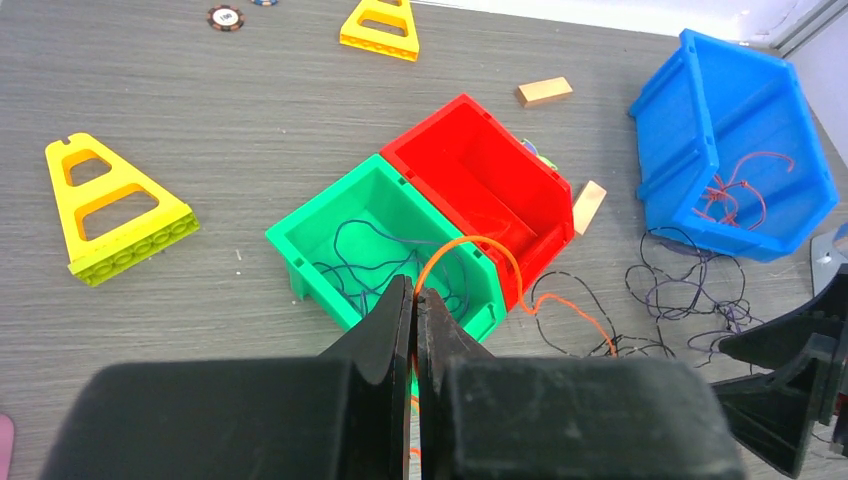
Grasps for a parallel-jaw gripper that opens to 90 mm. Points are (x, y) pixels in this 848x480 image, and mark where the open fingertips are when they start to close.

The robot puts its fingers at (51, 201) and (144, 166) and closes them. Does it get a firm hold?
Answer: Yes

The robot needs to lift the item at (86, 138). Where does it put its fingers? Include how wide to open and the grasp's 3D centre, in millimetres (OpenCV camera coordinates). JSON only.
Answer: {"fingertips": [[53, 225], [158, 175]], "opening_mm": 90, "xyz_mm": [-281, -37, 381]}

